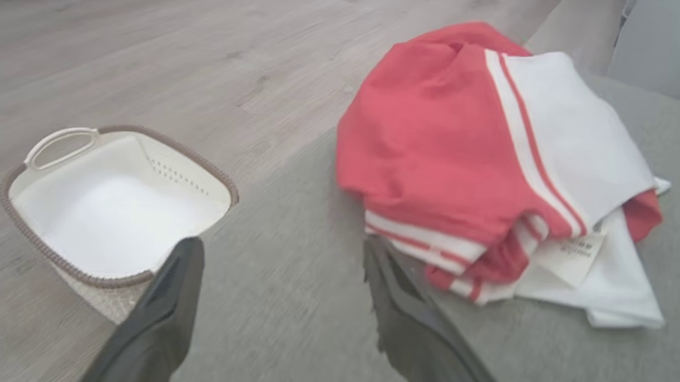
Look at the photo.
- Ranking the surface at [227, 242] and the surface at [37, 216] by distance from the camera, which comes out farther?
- the surface at [37, 216]
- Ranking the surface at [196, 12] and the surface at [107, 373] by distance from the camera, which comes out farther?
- the surface at [196, 12]
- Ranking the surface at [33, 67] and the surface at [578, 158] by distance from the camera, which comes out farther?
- the surface at [33, 67]
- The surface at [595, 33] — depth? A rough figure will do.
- ~1.76 meters
